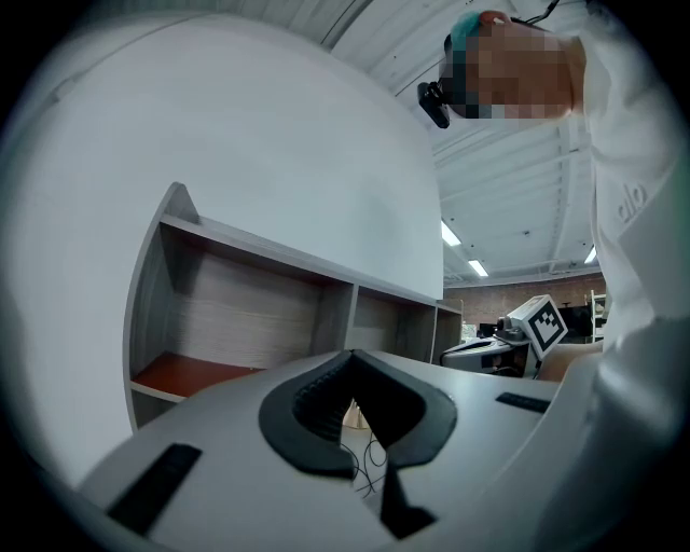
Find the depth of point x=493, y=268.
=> Approx. 120.9 inches.
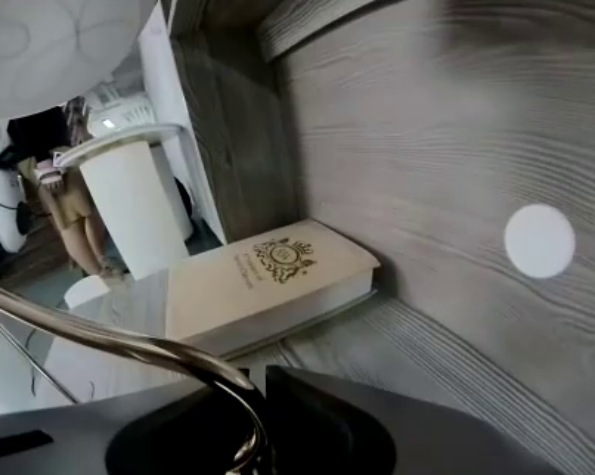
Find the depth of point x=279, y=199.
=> Approx. 14.0 inches.
